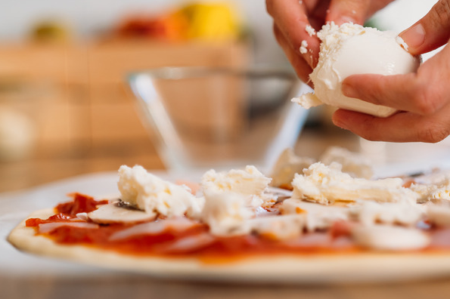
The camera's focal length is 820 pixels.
Q1. In this picture, how far from the camera is the ball of mozzarella at [355, 61]? Report lengths in inches. A rough figure will do.
A1. approx. 18 inches

Q2. Is it the raw pizza base at [299, 263] or the glass bowl at [220, 114] that's farther from the camera?
A2. the glass bowl

Q3. Is the spot at [273, 140] more than 60 inches from where the picture was taken? Yes or no?
A3. no

Q4. I'd like the distance from the camera to the spot at [230, 138]. Report lengths in inches. A rough figure will do.
A4. approx. 29 inches

Q5. What distance separates the spot at [172, 144] from the camera? Report lengths in inches. A rough figure will do.
A5. approx. 28 inches

